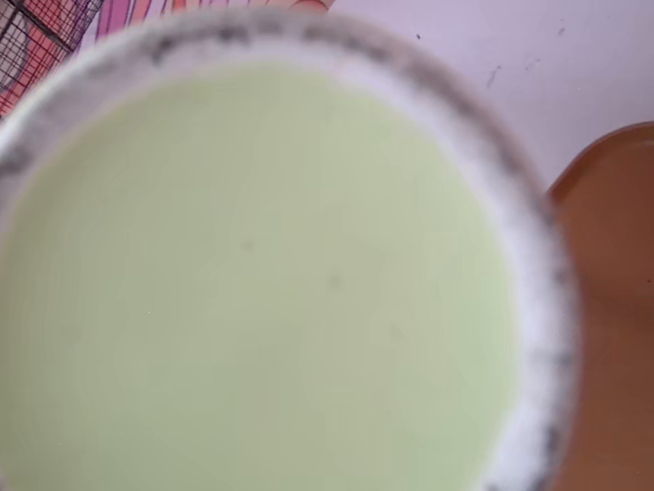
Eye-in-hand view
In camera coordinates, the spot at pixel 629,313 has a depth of 0.318 meters.
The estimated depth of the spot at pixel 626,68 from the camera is 0.400 meters.
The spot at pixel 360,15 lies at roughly 0.639 meters from the camera.
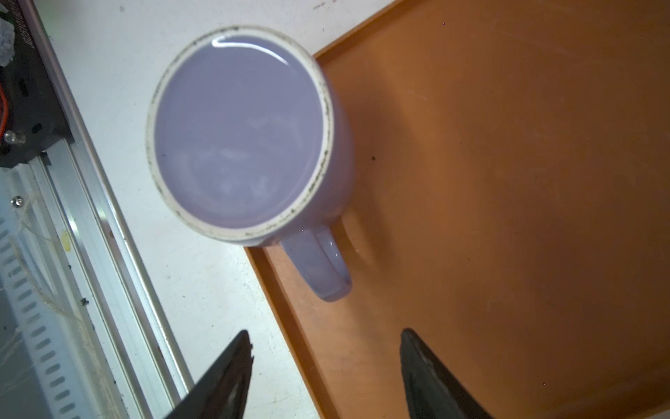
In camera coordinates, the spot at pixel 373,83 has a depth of 0.161 meters.
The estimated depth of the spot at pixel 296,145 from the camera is 0.084 meters.
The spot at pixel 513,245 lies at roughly 0.148 meters from the camera.
